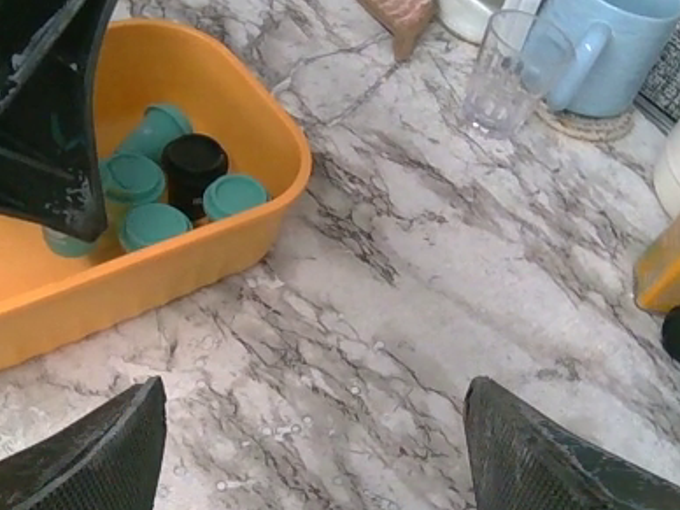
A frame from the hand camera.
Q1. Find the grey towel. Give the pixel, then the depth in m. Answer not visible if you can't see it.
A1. not visible

Q2. Which is further off, the surface at x=60, y=4 or the surface at x=16, y=384? Tell me briefly.
A2. The surface at x=16, y=384 is more distant.

Q3. marble table visible?
A3. Yes.

